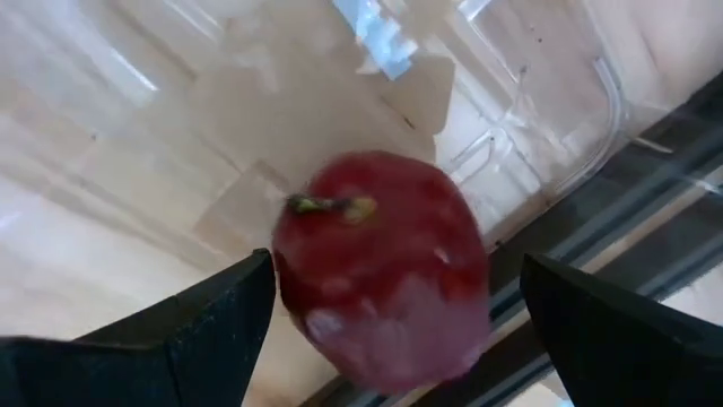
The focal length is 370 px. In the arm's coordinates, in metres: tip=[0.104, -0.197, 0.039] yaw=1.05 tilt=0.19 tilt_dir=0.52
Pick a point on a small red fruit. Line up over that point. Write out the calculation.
Small red fruit: pixel (379, 266)
Going straight down, the gripper lands at: (405, 267)
Error right in the image ≈ -0.009 m
Error up in the image ≈ 0.008 m
Image right, in the arm's axes = (cos(yaw), sin(yaw)) = (cos(1.05), sin(1.05)) = (0.498, 0.867)
Image up, in the arm's axes = (-sin(yaw), cos(yaw)) = (-0.867, 0.498)
Move = error right · image right + error up · image up = -0.009 · (0.498, 0.867) + 0.008 · (-0.867, 0.498) = (-0.011, -0.004) m
New position = tip + move = (0.104, -0.197) + (-0.011, -0.004) = (0.093, -0.201) m
Distance to move = √((-0.011)² + (-0.004)²) = 0.012 m
Already lined up (within 0.02 m)? 0.012 < 0.02, so yes
